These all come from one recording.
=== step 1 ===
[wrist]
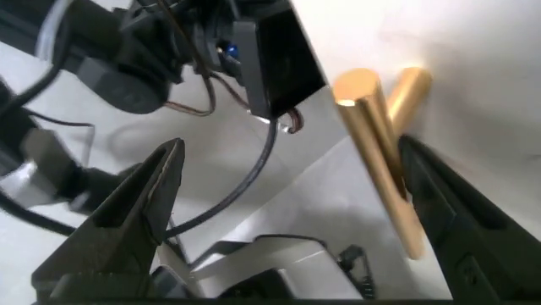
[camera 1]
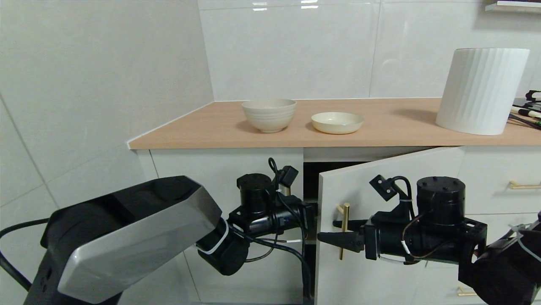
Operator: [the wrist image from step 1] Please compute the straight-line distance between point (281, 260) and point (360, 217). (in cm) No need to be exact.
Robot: approx. 30cm
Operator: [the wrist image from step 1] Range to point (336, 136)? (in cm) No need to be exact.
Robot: approx. 88cm
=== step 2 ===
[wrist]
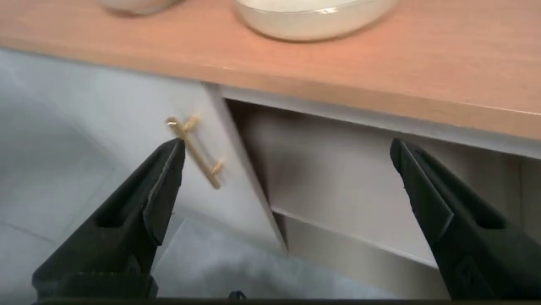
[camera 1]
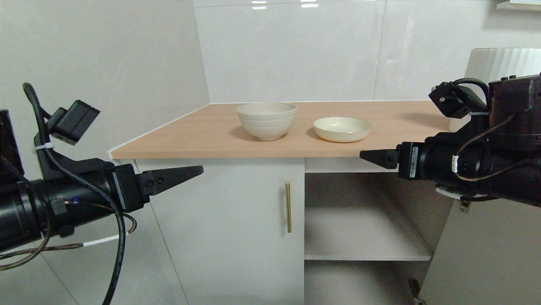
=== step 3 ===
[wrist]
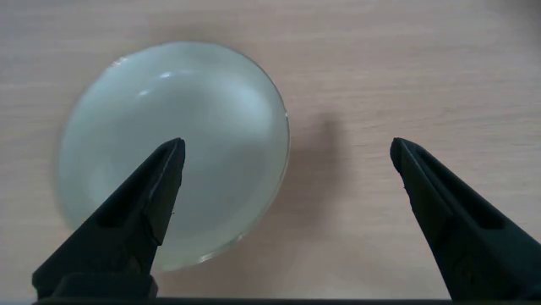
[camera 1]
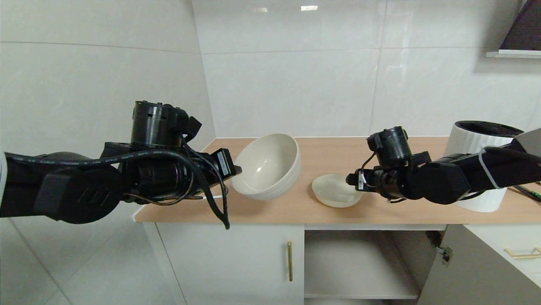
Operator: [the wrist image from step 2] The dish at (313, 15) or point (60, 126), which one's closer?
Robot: the dish at (313, 15)
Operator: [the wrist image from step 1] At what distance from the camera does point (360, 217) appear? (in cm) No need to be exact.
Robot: approx. 75cm
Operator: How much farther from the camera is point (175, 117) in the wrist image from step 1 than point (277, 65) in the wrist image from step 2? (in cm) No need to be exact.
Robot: 45cm
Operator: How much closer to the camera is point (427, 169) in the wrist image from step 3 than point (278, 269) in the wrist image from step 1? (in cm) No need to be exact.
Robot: 44cm
